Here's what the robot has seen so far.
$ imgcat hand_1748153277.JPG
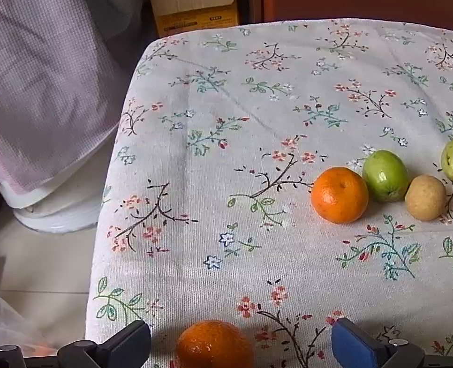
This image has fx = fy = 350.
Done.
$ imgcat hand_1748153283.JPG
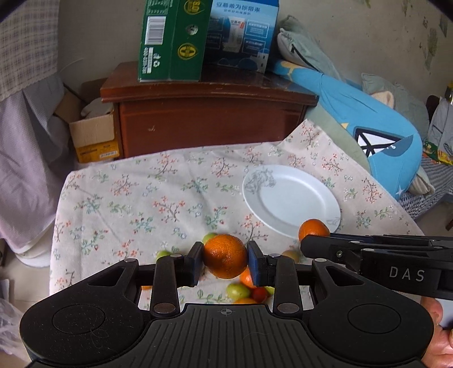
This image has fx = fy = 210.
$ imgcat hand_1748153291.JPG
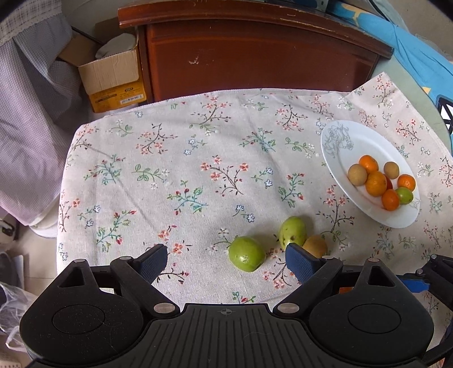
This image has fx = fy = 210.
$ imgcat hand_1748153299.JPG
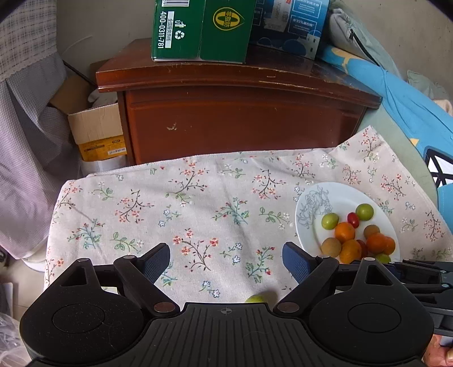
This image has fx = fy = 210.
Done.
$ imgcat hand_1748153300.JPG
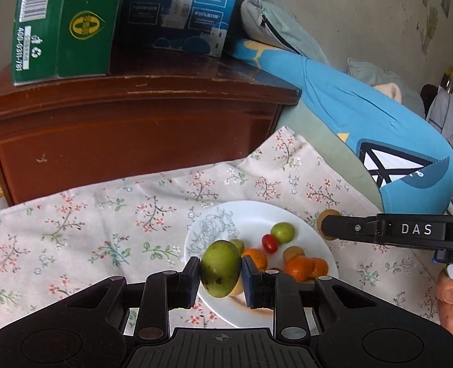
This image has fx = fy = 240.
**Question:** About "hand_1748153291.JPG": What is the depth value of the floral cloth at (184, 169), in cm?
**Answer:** That's 24.3 centimeters.

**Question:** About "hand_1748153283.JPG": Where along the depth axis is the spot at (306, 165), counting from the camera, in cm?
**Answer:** About 51.2 centimeters from the camera.

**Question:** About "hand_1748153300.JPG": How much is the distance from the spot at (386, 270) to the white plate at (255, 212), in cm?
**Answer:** It comes to 22.4 centimeters.

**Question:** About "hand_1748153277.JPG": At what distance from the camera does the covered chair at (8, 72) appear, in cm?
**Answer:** That's 41.0 centimeters.

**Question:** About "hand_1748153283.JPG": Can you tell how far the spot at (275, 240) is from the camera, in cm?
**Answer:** About 33.2 centimeters.

